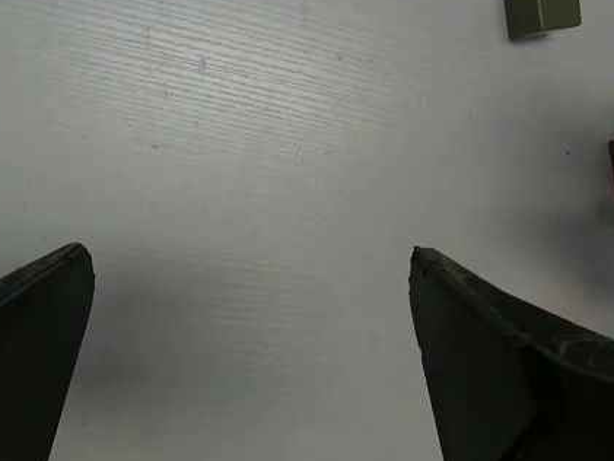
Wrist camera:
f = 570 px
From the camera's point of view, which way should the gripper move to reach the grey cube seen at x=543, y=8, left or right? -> Right
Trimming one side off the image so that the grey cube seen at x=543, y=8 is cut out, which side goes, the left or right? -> Right
